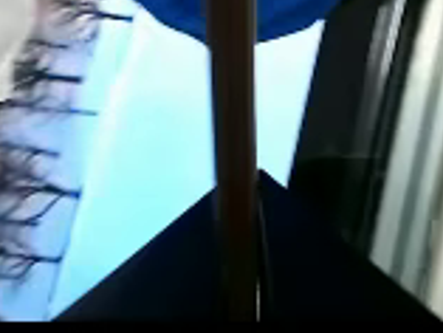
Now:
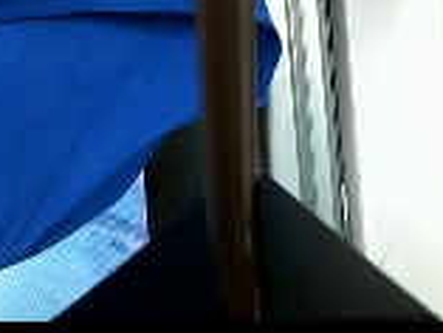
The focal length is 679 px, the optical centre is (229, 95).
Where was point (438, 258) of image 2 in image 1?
out of view
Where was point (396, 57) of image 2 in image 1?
out of view
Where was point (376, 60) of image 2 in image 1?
out of view
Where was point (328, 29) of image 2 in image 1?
out of view
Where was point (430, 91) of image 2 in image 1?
out of view
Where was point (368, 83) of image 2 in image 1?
out of view
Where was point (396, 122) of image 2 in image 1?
out of view
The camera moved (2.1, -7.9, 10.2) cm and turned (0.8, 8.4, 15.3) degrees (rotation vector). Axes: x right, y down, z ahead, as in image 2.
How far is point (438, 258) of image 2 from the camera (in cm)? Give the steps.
Same point in image 1: out of view, so can't triangulate
Estimated depth ≈ 34.8 cm
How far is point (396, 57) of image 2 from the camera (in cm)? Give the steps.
Same point in image 1: out of view, so can't triangulate
Estimated depth ≈ 34.3 cm
